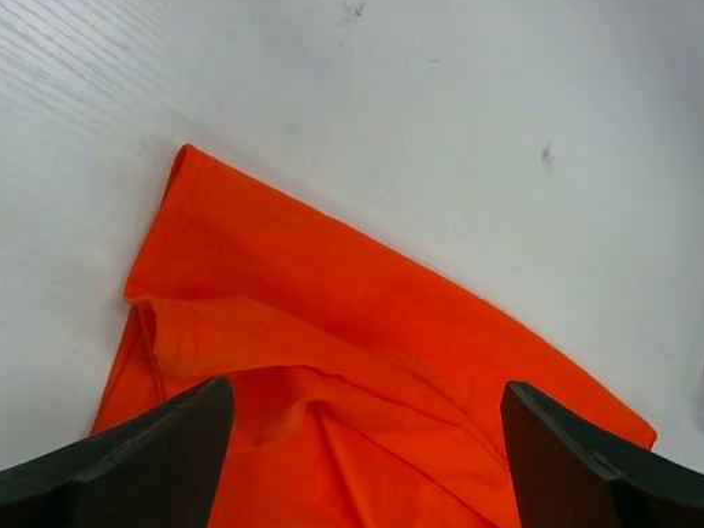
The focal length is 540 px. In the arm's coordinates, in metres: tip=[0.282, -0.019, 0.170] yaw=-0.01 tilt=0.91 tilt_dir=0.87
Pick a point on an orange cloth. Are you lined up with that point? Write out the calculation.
Orange cloth: at (365, 491)
Where the gripper would land if lowered straight down: (221, 327)
Offset right in the image: about 0.109 m
Offset up in the image: about -0.136 m
Image right, in the arm's axes = (cos(yaw), sin(yaw)) = (cos(-0.01), sin(-0.01)) = (1.000, -0.010)
Image up, in the arm's axes = (-sin(yaw), cos(yaw)) = (0.010, 1.000)
Move = offset right * image right + offset up * image up = 0.109 * (1.000, -0.010) + (-0.136) * (0.010, 1.000) = (0.108, -0.137) m
Target = tip + move = (0.282, -0.019) + (0.108, -0.137) = (0.390, -0.156) m
Length of the move = sqrt(0.108^2 + (-0.137)^2) = 0.174 m
Lined up (within 0.02 m)? 0.174 >= 0.02, so no
